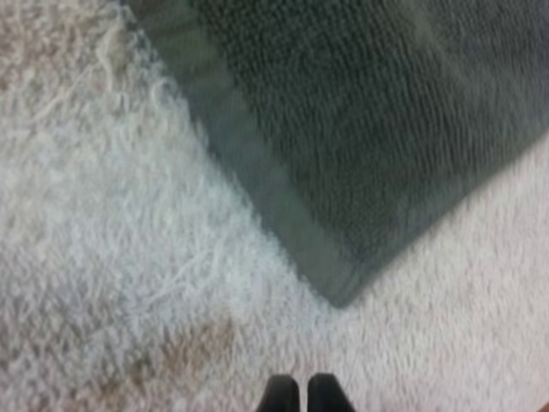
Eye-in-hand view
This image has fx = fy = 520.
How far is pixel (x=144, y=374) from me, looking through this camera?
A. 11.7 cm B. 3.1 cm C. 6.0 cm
A
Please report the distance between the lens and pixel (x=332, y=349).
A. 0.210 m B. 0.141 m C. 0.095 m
B
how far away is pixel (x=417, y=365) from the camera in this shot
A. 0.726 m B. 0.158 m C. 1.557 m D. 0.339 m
B
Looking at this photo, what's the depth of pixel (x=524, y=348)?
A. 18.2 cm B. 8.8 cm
A
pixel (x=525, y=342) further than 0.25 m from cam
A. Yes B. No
B
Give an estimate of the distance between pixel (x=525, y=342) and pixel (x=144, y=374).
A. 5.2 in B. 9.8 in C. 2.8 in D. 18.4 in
A
